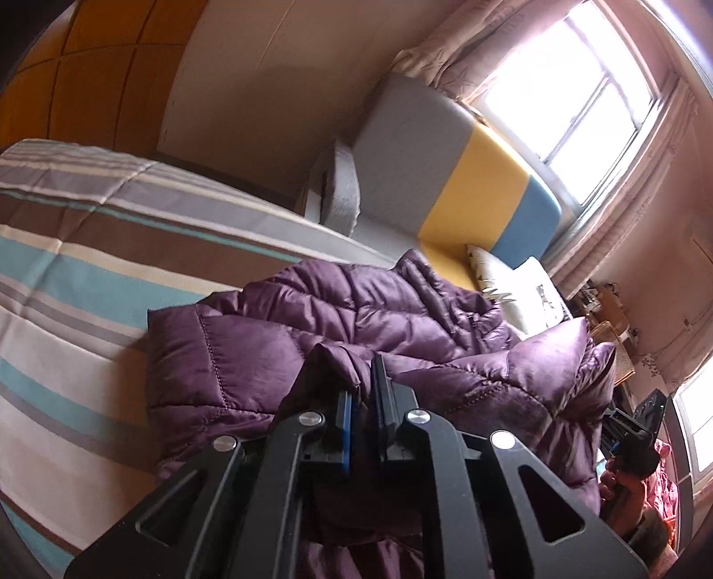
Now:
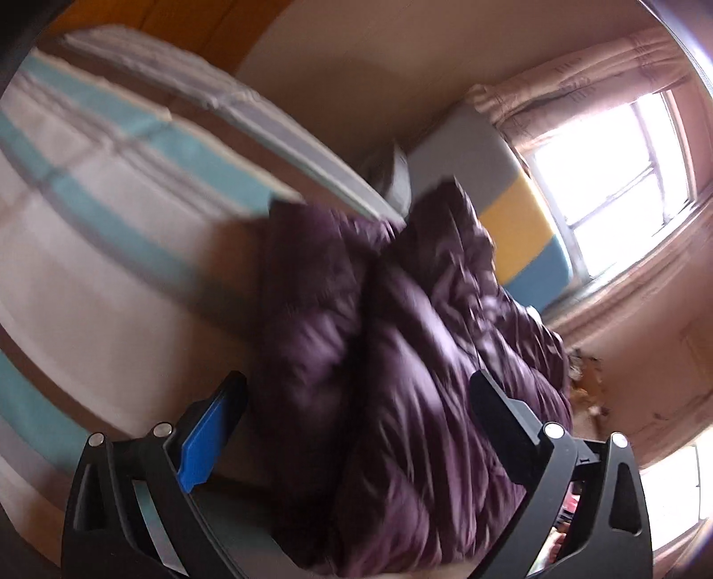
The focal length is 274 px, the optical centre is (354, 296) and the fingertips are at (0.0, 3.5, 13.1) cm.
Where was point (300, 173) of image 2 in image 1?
[197, 245]
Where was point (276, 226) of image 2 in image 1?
[150, 346]
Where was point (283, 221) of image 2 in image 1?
[153, 339]
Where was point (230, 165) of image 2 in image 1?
[117, 278]
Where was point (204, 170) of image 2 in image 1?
[95, 297]
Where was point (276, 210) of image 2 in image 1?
[150, 324]
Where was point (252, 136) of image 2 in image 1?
[142, 221]
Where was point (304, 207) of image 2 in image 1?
[171, 312]
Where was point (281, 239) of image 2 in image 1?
[154, 361]
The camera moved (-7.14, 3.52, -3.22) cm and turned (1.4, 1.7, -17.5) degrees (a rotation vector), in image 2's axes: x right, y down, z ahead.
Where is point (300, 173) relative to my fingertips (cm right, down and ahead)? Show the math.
Same point in image 1: (197, 245)
Lens distortion: too large to triangulate
Depth by eye ~ 22.9 cm
Right of the camera ~ -4.9 cm
Down from the camera ~ -11.2 cm
Offset = (right, down, depth) - fingertips = (-4.9, -11.2, 22.9) - (0.0, 3.5, 13.1) = (-4.9, -14.7, 9.8) cm
If I closed now, would that point be between the fingertips? no
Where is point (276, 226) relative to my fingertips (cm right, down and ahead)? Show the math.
Same point in image 1: (150, 346)
Lens distortion: too large to triangulate
Depth by eye ~ 14.5 cm
Right of the camera ~ -4.3 cm
Down from the camera ~ -3.9 cm
Offset = (right, down, depth) - fingertips = (-4.3, -3.9, 14.5) - (0.0, 3.5, 13.1) = (-4.3, -7.4, 1.4) cm
If I closed now, would that point be between the fingertips? no
